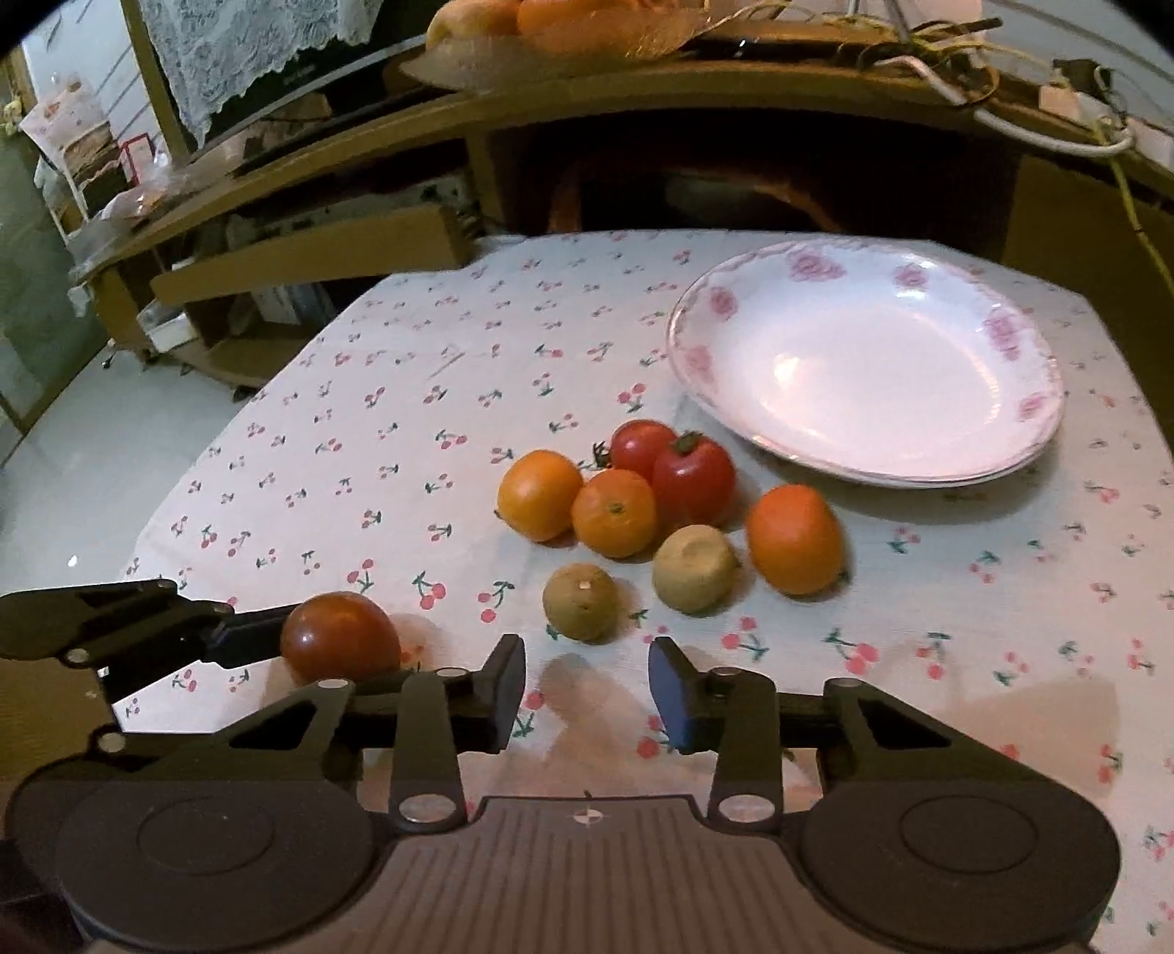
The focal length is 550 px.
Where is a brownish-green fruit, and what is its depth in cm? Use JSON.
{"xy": [579, 601], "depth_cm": 17.0}
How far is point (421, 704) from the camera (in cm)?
8.2
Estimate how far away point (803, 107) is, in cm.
26.1
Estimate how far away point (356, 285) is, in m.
0.657
